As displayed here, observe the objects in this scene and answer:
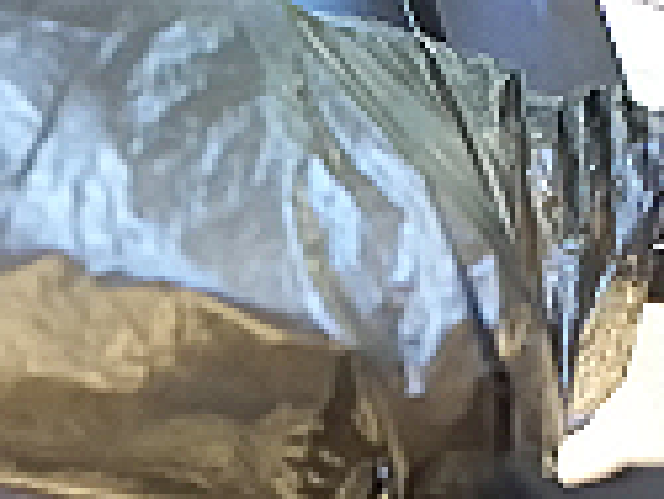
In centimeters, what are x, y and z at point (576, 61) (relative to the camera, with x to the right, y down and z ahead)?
(28.7, -22.2, 55.1)

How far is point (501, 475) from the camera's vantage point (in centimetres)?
8.7

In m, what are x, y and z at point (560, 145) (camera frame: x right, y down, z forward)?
(0.067, -0.031, 0.138)

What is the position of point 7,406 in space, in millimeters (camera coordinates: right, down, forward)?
(-65, 31, 100)

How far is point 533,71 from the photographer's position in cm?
53.2

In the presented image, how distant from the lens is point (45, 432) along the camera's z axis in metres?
0.103

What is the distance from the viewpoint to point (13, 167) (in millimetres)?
98

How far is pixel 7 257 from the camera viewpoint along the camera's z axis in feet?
0.315

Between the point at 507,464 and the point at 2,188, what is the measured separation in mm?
120

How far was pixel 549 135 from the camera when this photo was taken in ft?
0.458

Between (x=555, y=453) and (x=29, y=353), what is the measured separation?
0.126 meters

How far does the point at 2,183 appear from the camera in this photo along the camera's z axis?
9.7 cm

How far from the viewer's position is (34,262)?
97 mm

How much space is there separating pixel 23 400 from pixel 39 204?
40 mm

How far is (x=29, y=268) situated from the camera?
9.7cm
